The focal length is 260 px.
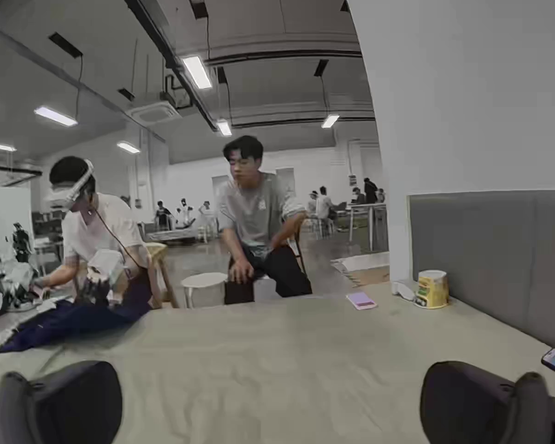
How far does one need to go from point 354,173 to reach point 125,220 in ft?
24.977

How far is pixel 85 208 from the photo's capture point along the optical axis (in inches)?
40.90

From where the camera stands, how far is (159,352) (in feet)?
2.124

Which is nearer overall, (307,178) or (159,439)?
(159,439)

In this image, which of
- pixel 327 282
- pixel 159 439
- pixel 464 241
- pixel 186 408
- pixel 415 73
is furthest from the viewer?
pixel 327 282

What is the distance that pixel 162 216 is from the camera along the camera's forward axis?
25.658 feet

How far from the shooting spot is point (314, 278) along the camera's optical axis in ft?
10.196

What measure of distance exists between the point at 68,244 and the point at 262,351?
3.908 ft

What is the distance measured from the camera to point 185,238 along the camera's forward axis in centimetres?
738.5

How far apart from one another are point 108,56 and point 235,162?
6.264m

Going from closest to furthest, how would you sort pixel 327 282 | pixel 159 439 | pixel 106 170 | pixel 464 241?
pixel 159 439, pixel 464 241, pixel 327 282, pixel 106 170

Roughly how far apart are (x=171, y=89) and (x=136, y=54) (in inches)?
65.66

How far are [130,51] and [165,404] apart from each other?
709.5 centimetres

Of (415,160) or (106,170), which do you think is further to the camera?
(106,170)

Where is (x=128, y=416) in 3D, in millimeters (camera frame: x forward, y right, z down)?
(371, -301, 386)

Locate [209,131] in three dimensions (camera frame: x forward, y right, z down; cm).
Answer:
(802.7, -216.4, -295.1)

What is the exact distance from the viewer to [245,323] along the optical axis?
2.759 ft

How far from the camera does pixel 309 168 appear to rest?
26.185 feet

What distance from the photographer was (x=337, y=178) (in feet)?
26.072

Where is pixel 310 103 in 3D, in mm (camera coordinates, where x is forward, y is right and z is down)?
(8208, 1120, -3975)

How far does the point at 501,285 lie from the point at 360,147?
319.11 inches

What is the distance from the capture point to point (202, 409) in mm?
415

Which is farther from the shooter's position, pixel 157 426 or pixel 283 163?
pixel 283 163
